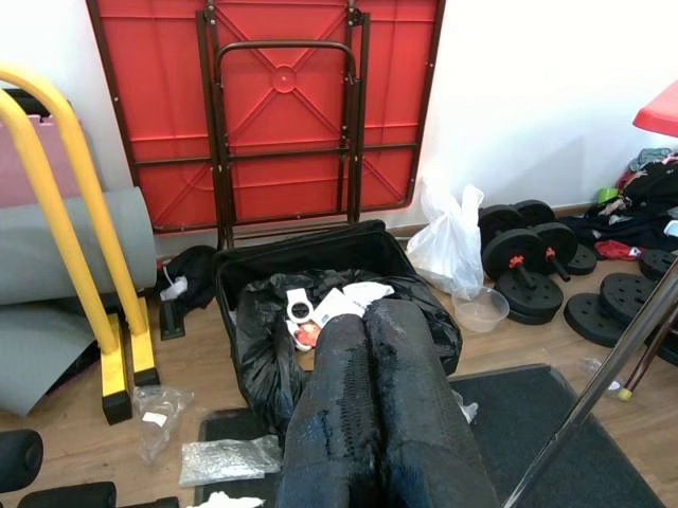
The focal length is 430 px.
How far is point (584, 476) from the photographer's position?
95.1 centimetres

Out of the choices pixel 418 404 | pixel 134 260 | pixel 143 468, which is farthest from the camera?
pixel 134 260

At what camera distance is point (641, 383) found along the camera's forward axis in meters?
1.181

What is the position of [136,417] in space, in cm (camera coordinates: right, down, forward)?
(-49.7, 38.6, 100.2)

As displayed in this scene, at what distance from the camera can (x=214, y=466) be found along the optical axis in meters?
0.900

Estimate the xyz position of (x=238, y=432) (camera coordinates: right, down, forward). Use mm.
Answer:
(-247, 411, 981)

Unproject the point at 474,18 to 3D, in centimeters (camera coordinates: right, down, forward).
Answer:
(37.6, -69.5, 125.2)

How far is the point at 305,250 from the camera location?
3.616 ft

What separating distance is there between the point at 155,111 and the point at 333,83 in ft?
1.542

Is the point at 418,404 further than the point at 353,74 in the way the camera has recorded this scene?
No

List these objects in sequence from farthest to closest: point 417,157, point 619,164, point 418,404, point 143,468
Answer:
1. point 619,164
2. point 417,157
3. point 143,468
4. point 418,404

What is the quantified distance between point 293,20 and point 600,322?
1.232 meters

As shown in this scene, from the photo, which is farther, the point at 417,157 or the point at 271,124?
the point at 417,157

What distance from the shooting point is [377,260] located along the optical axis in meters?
1.186

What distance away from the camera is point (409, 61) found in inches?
47.64

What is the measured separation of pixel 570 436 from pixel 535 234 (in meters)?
0.944

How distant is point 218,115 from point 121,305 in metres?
0.571

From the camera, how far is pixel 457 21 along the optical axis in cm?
124.1

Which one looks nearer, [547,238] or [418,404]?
[418,404]

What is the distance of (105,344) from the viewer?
1054 millimetres

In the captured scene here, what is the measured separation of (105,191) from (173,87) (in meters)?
0.373

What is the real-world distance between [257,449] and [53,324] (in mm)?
576

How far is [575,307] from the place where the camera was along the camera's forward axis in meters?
1.365
